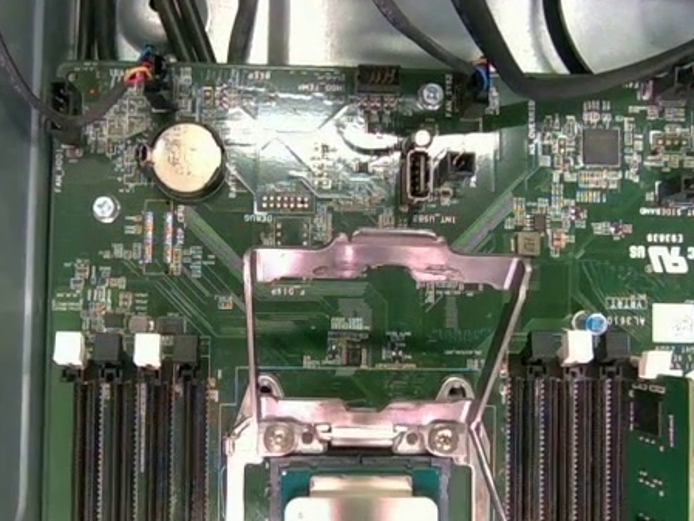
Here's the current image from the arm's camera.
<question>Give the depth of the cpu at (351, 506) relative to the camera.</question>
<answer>16.4 cm</answer>
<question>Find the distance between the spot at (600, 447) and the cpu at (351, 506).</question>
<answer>7.4 cm</answer>
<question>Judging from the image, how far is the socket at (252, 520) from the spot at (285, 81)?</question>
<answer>12.8 cm</answer>
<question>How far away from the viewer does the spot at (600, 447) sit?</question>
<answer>17.5 cm</answer>
